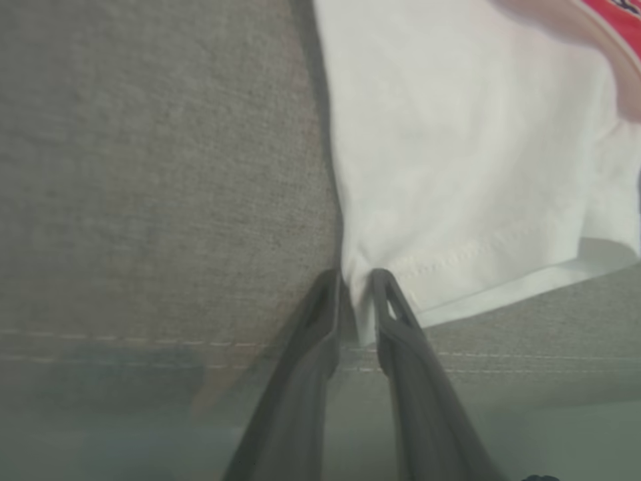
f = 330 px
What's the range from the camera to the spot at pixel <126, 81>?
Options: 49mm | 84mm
84mm
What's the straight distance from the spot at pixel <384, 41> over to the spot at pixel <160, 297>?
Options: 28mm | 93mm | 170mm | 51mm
93mm
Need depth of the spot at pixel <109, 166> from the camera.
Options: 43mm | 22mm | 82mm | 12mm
82mm
